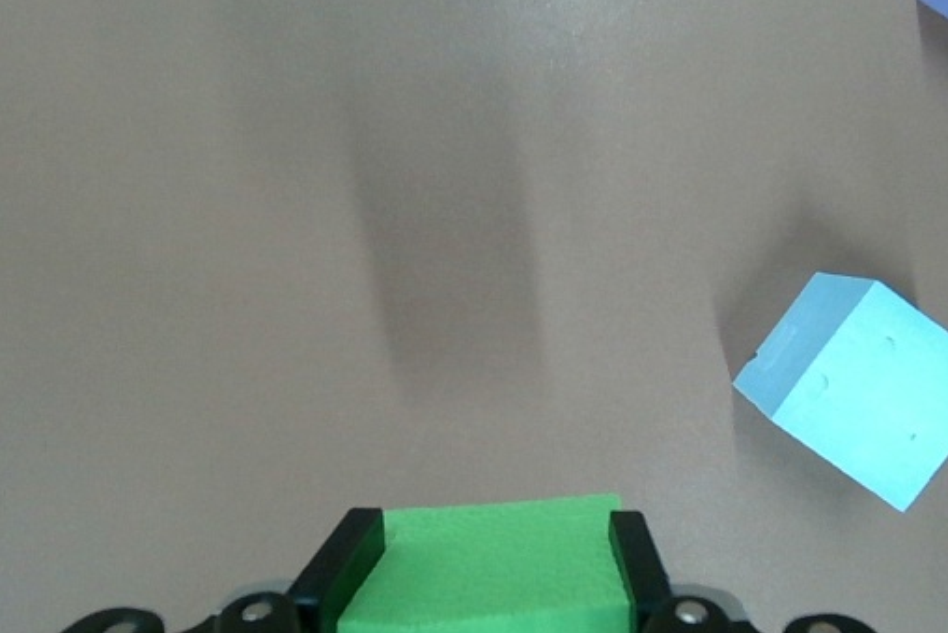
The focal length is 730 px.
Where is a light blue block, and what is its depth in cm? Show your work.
Location: (870, 389)
Opposite edges: (816, 453), (920, 314)
Apparent size = √((920 − 816)² + (453 − 314)²) = 174 px
Actual size ≈ 6.1 cm
Distance = focal length × actual size / apparent size = 730 × 6.1 / 174 = 25.6 cm
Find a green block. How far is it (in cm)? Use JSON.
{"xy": [480, 617], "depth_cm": 12.7}
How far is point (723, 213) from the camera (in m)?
0.309
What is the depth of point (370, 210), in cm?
31.4
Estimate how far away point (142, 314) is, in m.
0.322
